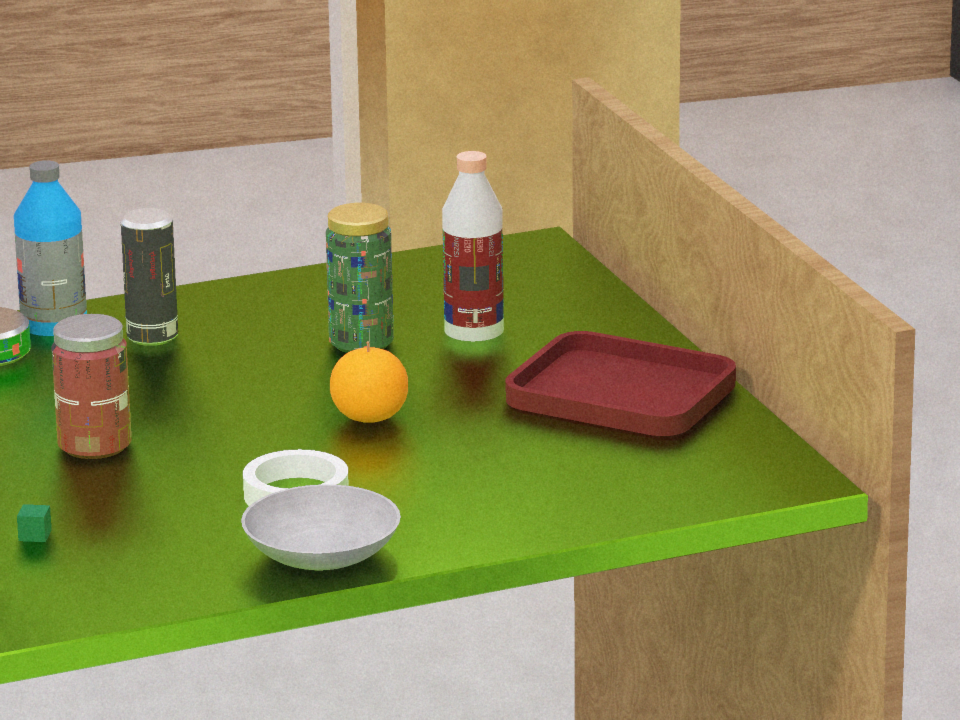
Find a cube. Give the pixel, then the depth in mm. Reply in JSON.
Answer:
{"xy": [34, 523], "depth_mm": 3468}

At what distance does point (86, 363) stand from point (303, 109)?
3183mm

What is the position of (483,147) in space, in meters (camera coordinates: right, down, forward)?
(0.005, -0.310, 5.534)

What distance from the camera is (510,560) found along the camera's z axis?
3429 mm

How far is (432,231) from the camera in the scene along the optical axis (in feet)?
18.223

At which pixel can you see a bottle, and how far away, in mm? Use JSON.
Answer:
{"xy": [49, 252], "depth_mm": 3886}

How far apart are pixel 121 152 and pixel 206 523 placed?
325.0 centimetres

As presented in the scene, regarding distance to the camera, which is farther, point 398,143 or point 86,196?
point 86,196

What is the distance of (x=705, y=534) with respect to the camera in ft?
11.469

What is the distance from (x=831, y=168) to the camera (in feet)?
21.650

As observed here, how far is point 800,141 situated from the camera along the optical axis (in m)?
6.727

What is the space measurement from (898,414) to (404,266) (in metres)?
0.756

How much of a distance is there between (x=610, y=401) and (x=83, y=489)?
0.535m

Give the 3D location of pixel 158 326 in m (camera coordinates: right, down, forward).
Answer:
(-0.329, -0.034, 3.884)

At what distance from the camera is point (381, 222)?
3.820m

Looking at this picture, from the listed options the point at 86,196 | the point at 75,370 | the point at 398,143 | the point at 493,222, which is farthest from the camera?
the point at 86,196

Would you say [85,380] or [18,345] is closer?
[85,380]

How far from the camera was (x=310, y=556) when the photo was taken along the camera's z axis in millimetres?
3368

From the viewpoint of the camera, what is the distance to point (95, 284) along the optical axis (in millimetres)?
6150
